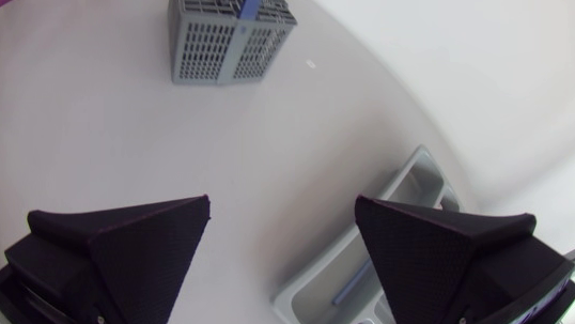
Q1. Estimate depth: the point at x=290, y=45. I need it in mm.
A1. The depth is 447 mm.

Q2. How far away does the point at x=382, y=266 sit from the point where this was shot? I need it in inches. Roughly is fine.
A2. Roughly 3 in from the viewpoint.

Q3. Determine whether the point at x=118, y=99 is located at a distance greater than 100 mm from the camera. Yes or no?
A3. yes

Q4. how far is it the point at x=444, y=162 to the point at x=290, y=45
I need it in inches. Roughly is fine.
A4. I get 18 in.

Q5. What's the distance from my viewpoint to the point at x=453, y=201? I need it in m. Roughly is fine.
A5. I'd say 0.37 m.

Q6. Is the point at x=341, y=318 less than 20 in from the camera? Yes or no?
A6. yes

